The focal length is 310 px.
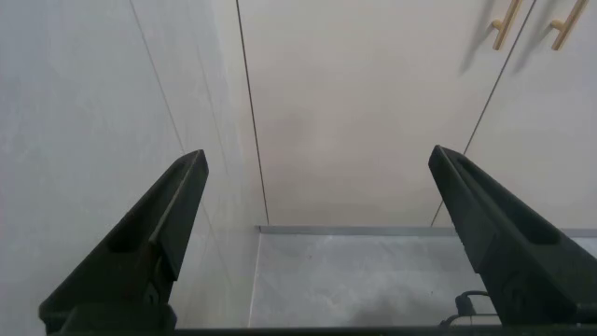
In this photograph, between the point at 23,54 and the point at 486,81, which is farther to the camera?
the point at 486,81

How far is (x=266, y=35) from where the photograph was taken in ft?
1.426

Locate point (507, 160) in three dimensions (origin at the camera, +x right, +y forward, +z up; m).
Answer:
(0.428, 0.608, 0.023)

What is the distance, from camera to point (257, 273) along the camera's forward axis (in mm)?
777

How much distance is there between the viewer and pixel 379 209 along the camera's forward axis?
2.339 ft

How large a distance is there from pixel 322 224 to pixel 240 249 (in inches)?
9.40

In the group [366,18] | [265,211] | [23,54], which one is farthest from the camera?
[265,211]

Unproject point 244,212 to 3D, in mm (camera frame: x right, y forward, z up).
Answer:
(-107, 627, -84)

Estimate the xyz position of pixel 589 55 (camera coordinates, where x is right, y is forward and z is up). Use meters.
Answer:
(0.449, 0.460, 0.178)

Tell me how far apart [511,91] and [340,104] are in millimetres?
288

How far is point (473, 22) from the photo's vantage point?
1.393 feet

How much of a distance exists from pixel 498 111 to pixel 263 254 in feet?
2.042

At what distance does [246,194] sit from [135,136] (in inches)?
16.24

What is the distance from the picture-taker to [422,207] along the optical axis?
70.7cm

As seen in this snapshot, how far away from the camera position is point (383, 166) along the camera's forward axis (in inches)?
24.27

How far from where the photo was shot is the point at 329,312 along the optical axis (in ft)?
2.345

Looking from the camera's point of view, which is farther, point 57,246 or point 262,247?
point 262,247

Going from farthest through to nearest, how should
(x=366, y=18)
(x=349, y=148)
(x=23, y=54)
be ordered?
(x=349, y=148) → (x=366, y=18) → (x=23, y=54)

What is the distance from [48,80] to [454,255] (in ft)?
2.989

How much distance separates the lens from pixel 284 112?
0.527 m

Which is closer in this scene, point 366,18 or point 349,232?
point 366,18

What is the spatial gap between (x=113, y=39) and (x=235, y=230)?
15.32 inches

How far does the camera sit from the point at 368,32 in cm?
43.3
